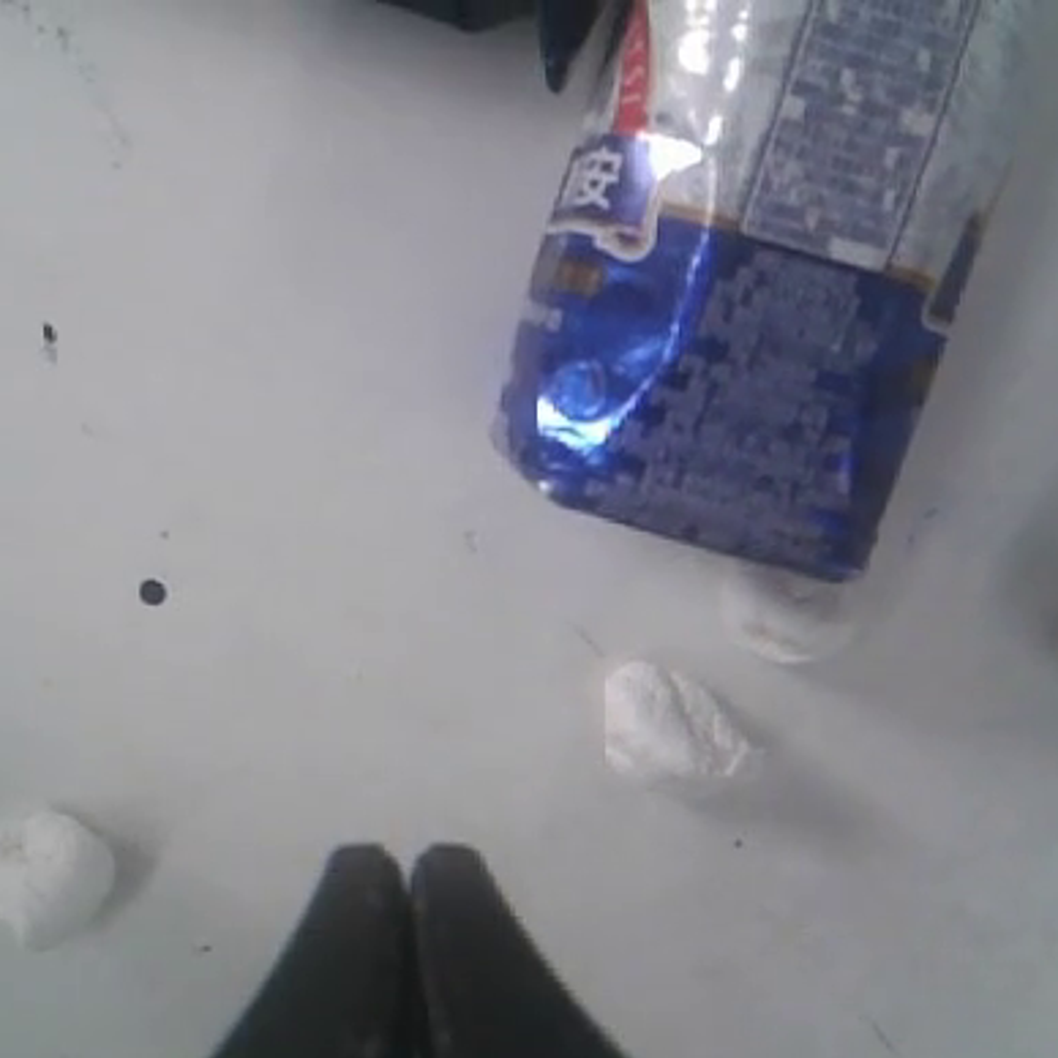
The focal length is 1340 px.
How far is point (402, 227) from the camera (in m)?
0.199
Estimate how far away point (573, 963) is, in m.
0.230
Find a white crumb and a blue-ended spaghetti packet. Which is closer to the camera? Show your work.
White crumb: pixel (42, 871), depth ≈ 21.4 cm
Blue-ended spaghetti packet: pixel (786, 170), depth ≈ 15.4 cm
Comparison: 15.4 < 21.4
Closer to the camera: blue-ended spaghetti packet
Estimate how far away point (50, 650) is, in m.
0.215
